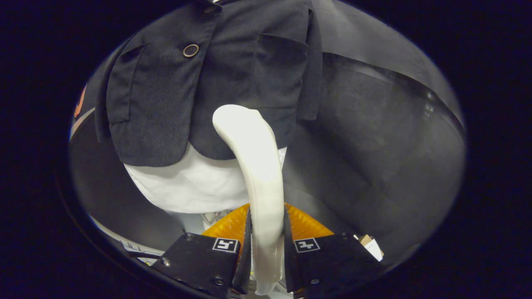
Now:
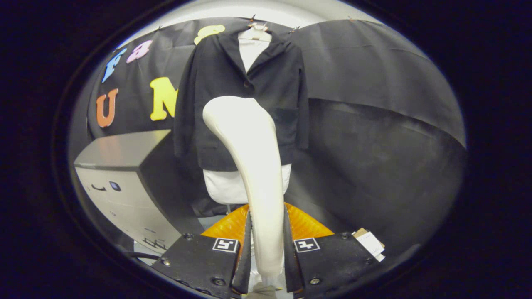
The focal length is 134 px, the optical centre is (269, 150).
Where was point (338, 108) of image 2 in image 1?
[355, 71]
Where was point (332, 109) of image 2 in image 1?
[348, 71]
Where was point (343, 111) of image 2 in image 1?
[361, 75]
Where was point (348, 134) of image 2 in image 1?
[364, 100]
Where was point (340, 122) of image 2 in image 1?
[356, 86]
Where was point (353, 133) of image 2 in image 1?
[369, 99]
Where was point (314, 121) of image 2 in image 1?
[325, 81]
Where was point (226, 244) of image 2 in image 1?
on the gripper
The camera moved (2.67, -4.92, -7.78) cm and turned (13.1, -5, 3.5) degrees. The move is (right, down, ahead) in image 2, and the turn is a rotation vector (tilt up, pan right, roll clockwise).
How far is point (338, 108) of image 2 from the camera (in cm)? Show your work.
Match in image 1: (355, 71)
Lens distortion: too large to triangulate
Estimated depth ≈ 32.6 cm
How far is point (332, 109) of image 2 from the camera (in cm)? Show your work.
Match in image 1: (348, 71)
Lens distortion: too large to triangulate
Estimated depth ≈ 34.0 cm
